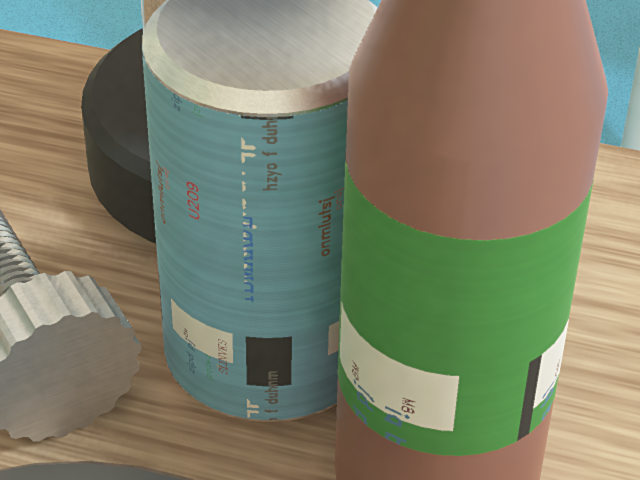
**Question:** Does point column 245, row 91 lie beyond 63 cm of the camera?
**Answer:** Nope.

**Question:** How far into the scene is the can at column 251, row 196, counting from the camera? Tell me briefly.
**Answer:** Close to 39.0 cm.

**Question:** I'm trying to figure out if point column 103, row 195 or point column 377, row 297 is closer to the camera. Which? Tell me briefly.
**Answer:** Should be point column 377, row 297.

**Question:** Is point column 358, row 336 more than 20 cm from where the picture was taken?
**Answer:** Yep.

**Question:** Is point column 299, row 392 located more distant from the camera compared to point column 351, row 297?
**Answer:** Yep.

